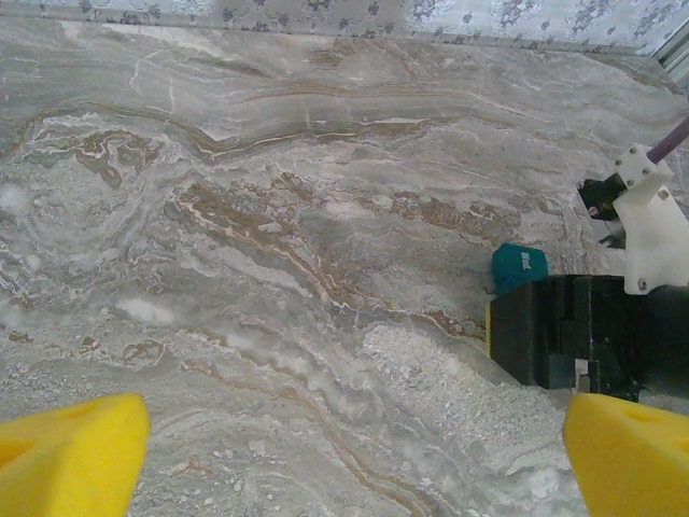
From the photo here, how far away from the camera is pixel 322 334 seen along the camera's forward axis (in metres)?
0.276

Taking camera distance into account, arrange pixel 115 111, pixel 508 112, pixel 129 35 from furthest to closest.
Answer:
pixel 508 112 → pixel 129 35 → pixel 115 111

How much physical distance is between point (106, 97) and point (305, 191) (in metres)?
0.163

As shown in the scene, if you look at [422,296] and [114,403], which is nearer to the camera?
[114,403]

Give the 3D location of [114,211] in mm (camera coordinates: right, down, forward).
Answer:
(-154, -31, 274)

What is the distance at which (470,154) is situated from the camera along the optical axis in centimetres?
39.2

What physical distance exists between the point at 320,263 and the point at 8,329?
18.4 cm

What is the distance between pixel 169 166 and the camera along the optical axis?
0.300 metres

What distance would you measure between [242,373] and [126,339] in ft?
0.227

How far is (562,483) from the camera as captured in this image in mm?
275

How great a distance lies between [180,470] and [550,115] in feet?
1.540

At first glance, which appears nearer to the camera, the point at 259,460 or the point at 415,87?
the point at 259,460

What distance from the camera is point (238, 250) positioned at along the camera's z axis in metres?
0.286

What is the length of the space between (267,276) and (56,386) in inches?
5.16

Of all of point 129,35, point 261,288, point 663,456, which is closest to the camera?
point 663,456

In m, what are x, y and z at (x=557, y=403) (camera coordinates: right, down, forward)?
(0.149, 0.103, 0.301)

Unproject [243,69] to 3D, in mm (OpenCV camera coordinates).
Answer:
(-91, -163, 361)

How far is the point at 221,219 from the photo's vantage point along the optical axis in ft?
0.961

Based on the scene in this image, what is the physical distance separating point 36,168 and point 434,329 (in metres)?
0.287

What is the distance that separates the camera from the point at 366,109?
1.248 ft

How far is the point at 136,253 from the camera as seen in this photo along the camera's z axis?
0.872ft

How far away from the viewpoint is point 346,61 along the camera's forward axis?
15.82 inches

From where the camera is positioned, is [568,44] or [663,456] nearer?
[663,456]
